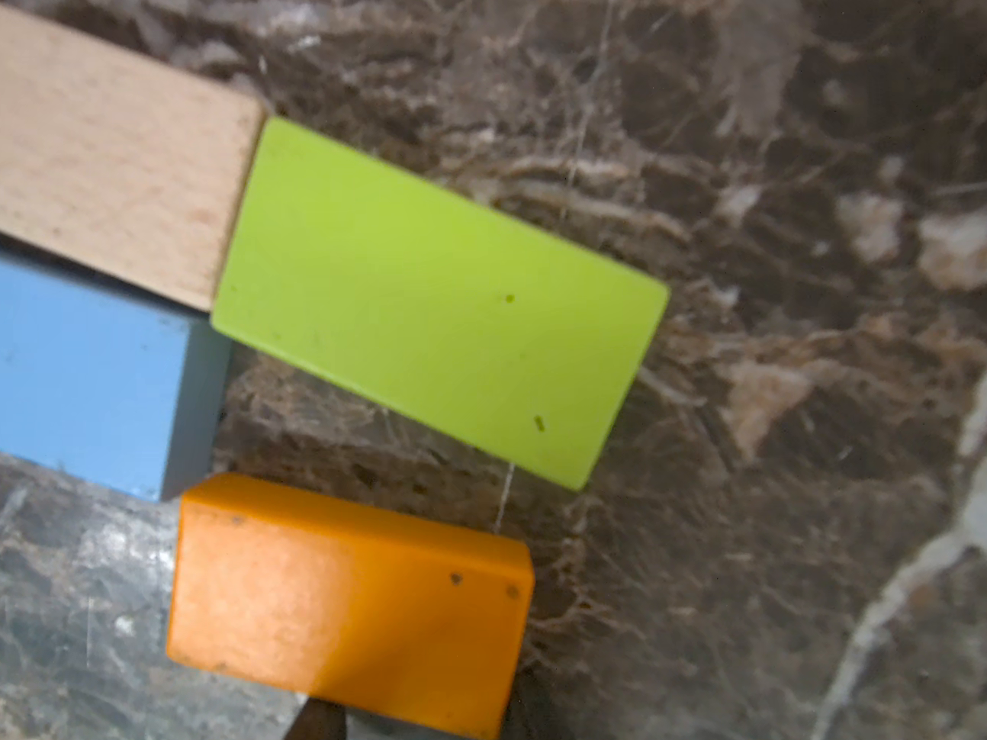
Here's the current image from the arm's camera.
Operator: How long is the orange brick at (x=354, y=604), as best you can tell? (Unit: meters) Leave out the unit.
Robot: 0.057
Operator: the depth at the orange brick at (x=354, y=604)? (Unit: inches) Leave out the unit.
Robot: 3.2
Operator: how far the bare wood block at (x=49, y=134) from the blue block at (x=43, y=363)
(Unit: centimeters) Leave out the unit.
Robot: 3.2
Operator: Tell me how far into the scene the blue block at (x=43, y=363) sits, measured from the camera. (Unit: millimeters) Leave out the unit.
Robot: 80
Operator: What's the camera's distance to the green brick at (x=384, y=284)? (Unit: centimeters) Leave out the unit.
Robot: 7.3
